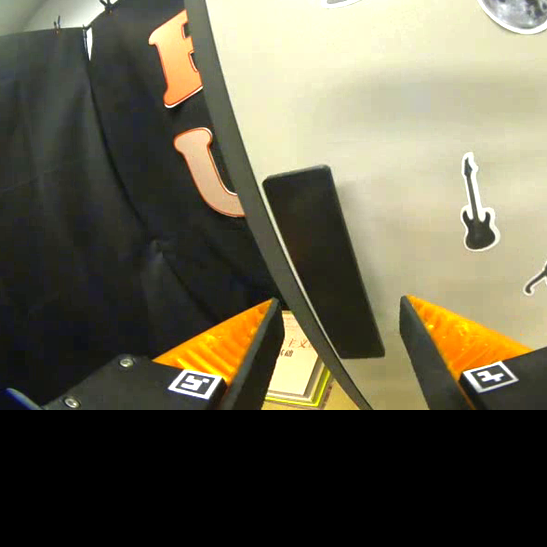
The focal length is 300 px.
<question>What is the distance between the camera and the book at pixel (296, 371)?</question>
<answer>49.7 centimeters</answer>
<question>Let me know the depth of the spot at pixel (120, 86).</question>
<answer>79.7 centimeters</answer>
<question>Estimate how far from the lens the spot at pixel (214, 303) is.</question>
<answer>96.8 centimeters</answer>
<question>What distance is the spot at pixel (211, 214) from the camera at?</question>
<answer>82.7 centimeters</answer>
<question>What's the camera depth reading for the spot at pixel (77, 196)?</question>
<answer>81.2 centimeters</answer>
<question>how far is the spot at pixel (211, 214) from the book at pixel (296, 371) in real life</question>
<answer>50.6 centimeters</answer>
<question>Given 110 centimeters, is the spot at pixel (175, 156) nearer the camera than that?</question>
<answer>yes</answer>
